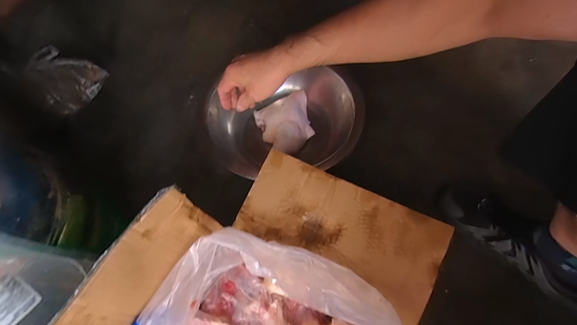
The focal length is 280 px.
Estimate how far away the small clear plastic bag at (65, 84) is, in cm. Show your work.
Edge pixels: (27, 62), (93, 99)
True span ≈ 18.6 cm
Apparent span = √((93 − 27)² + (99 − 62)²) = 76 px
Depth = focal length × true span ÷ apparent span = 280 × 18.6 ÷ 76 = 68.5 cm
